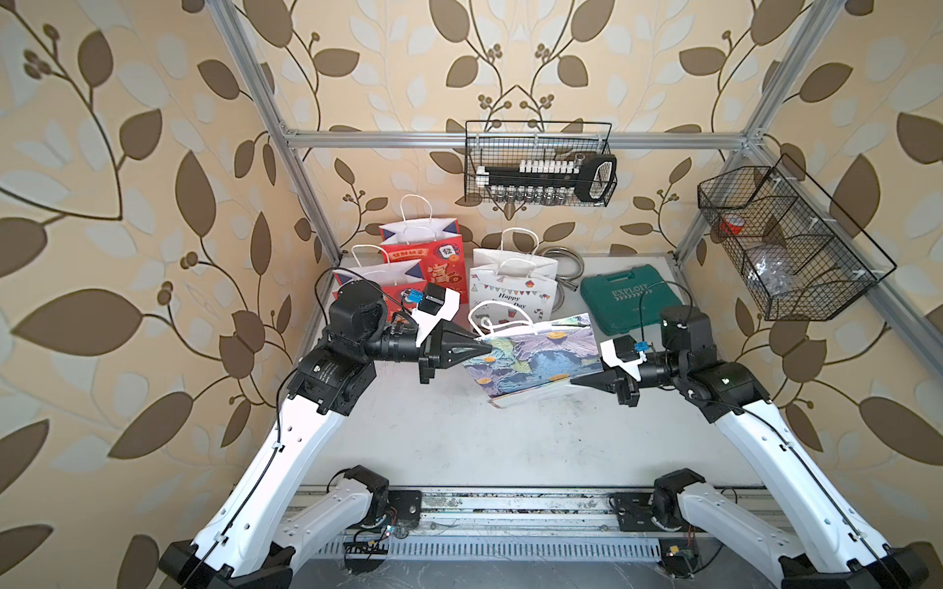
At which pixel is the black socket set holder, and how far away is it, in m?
(543, 181), 0.863 m
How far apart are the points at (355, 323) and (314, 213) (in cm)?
79.4
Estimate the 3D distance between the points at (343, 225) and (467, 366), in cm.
80.9
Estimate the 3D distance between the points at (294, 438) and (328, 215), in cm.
87.9
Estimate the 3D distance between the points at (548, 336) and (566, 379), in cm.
15.0
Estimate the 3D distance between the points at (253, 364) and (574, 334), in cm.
77.1
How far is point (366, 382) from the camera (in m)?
0.48
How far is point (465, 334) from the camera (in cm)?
52.5
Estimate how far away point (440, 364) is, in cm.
53.0
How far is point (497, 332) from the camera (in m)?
0.52
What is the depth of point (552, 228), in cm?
117.8
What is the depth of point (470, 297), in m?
0.92
